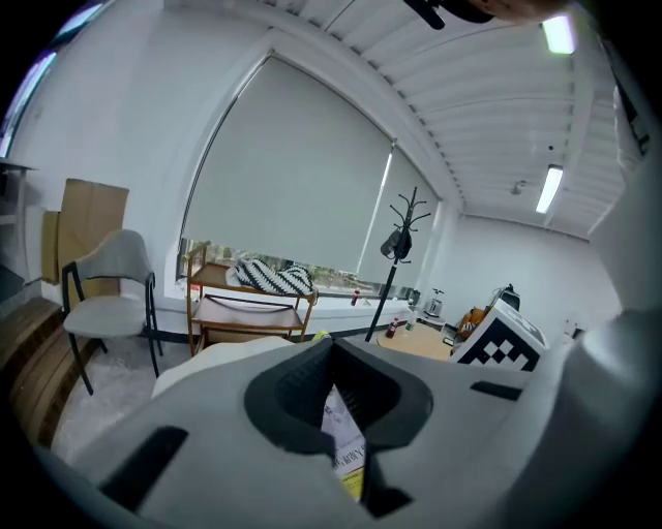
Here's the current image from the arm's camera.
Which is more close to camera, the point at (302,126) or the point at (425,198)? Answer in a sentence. The closer one is the point at (302,126).
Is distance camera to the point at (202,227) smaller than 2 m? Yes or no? Yes
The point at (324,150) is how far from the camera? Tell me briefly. Approximately 1.30 m.
